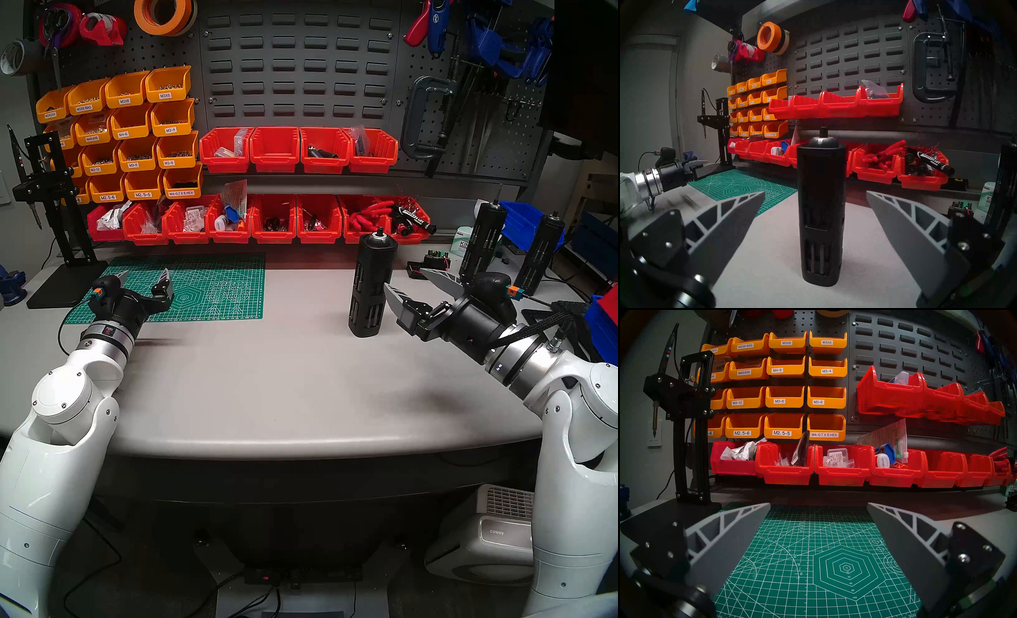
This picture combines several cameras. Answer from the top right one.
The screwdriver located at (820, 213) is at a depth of 17.1 cm.
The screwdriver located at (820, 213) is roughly 5.6 cm across.
